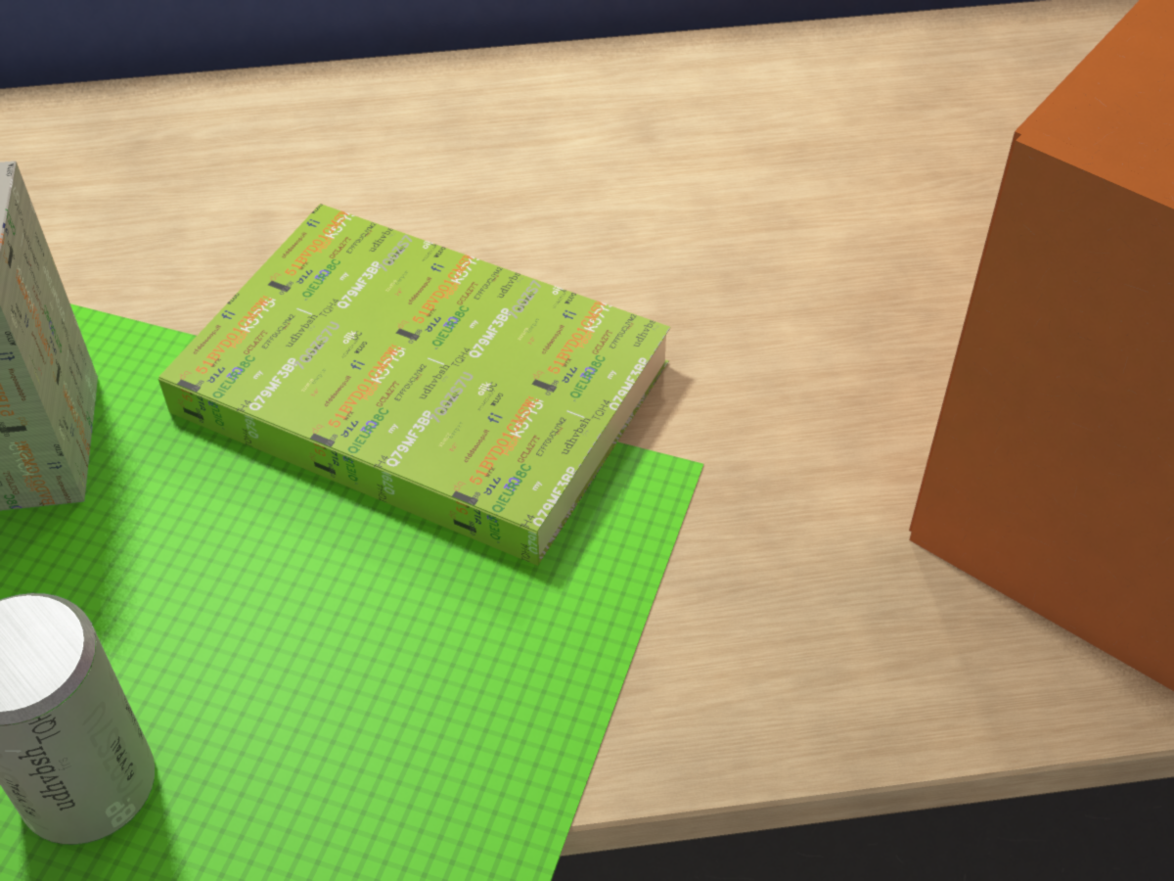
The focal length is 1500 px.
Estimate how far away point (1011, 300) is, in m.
0.67
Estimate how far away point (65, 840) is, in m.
0.71
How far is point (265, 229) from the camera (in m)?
1.00
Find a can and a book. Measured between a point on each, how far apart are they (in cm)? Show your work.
Can: pixel (66, 725), depth ~ 64.1 cm
Book: pixel (422, 378), depth ~ 86.6 cm
Difference across the image ~ 20.3 cm
Depth difference = 86.6 - 64.1 = 22.5 cm
Total distance = sqrt(difference across the image**2 + depth difference**2) = sqrt(20.3**2 + 22.5**2) = 30.3 cm
